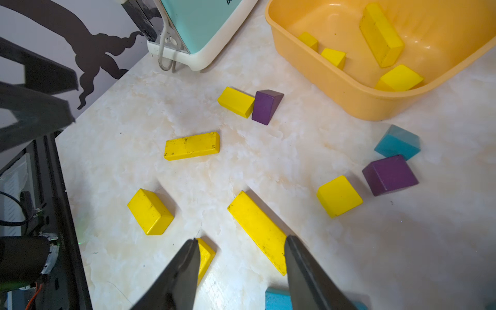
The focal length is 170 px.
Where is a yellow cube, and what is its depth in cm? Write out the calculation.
Pixel: (154, 217)
Edge pixels: (135, 194), (164, 231)
Apparent size = sqrt((164 - 135)^2 + (231 - 194)^2) = 47 px
True size ≈ 6.3 cm
Distance = focal length * true size / apparent size = 170 * 6.3 / 47 = 22.8 cm
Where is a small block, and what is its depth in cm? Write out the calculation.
Pixel: (200, 144)
Edge pixels: (190, 136), (193, 156)
Apparent size = sqrt((193 - 190)^2 + (156 - 136)^2) = 20 px
True size ≈ 3.2 cm
Distance = focal length * true size / apparent size = 170 * 3.2 / 20 = 27.2 cm
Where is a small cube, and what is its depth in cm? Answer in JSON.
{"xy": [388, 173], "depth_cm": 17.2}
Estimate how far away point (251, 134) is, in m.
0.266
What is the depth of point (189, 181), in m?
0.265
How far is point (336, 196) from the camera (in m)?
0.176
